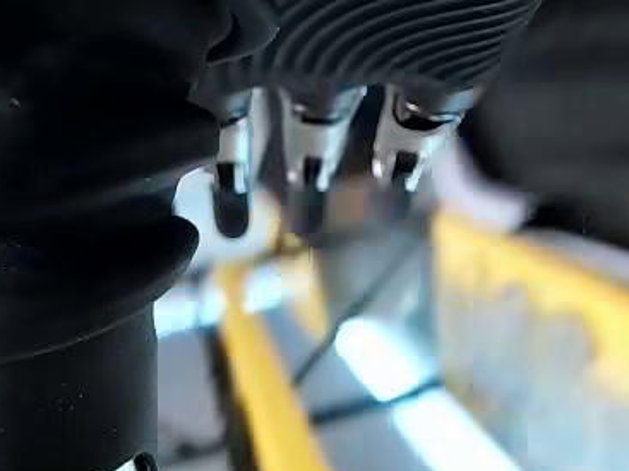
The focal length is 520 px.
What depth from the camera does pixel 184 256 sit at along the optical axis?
0.07 m

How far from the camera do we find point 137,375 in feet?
0.24

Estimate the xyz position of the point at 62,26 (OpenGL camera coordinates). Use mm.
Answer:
(-24, 20, -49)

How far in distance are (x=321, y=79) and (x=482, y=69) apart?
1.23 inches

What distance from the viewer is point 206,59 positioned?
2.91 inches

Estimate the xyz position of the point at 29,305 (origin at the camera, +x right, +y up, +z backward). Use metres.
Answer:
(-0.033, -0.008, -0.056)

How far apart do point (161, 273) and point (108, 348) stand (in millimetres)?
13

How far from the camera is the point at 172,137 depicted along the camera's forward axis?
0.06 m

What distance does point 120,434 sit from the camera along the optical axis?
71 millimetres

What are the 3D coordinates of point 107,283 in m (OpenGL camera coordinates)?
(-0.025, -0.006, -0.061)

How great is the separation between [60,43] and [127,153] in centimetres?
1.3

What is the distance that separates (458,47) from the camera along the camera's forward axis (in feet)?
0.32

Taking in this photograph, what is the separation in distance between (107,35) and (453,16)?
0.188ft

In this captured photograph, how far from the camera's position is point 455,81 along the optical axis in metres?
0.11

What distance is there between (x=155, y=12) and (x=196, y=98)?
4.9cm

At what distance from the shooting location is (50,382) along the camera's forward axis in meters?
0.06

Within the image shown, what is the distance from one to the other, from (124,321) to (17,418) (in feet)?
0.06

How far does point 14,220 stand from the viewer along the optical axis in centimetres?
5.3
